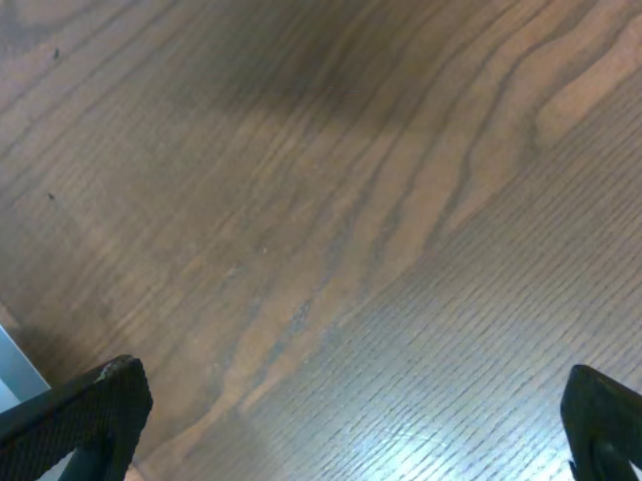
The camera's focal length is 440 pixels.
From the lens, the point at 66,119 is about 27.4 centimeters away.
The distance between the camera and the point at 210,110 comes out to 25.5 centimeters.
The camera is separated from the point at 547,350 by 22.1 centimeters.
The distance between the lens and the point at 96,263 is 27.3 centimeters.
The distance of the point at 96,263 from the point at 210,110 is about 11.7 centimeters.
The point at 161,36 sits 26.0 centimeters from the camera.
